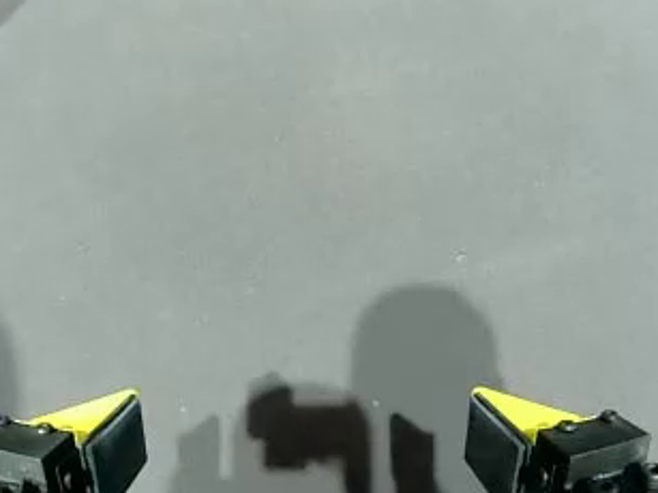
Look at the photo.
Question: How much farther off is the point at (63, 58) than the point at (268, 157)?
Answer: ~4.1 cm

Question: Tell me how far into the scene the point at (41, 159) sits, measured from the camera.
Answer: ~27.2 cm

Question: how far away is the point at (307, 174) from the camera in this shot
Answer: ~25.8 cm

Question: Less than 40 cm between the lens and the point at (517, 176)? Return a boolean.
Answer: True

